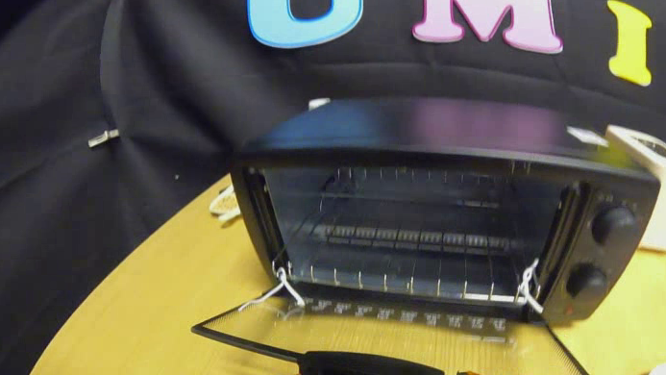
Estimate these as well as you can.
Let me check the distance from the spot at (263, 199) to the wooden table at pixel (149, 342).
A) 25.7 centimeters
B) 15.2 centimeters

A) 25.7 centimeters

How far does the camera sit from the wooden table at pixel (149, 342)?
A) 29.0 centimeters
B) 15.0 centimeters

A) 29.0 centimeters

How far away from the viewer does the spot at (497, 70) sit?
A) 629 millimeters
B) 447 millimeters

A) 629 millimeters

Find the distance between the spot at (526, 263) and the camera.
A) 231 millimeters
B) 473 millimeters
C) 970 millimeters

A) 231 millimeters

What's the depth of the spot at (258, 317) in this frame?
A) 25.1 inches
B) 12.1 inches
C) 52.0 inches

B) 12.1 inches

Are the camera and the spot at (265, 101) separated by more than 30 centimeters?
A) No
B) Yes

B) Yes

